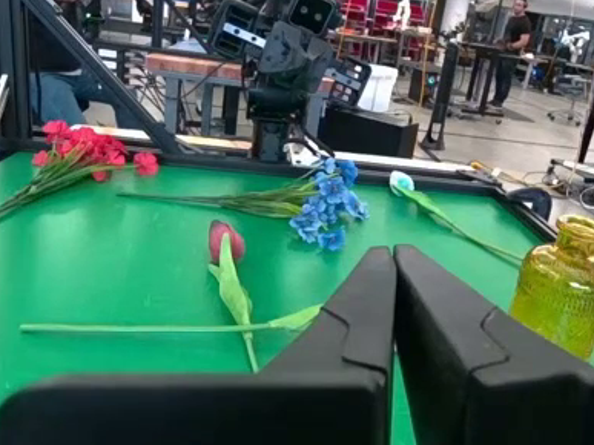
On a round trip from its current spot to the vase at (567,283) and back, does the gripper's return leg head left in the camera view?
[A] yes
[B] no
A
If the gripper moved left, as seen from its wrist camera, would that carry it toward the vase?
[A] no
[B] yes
A
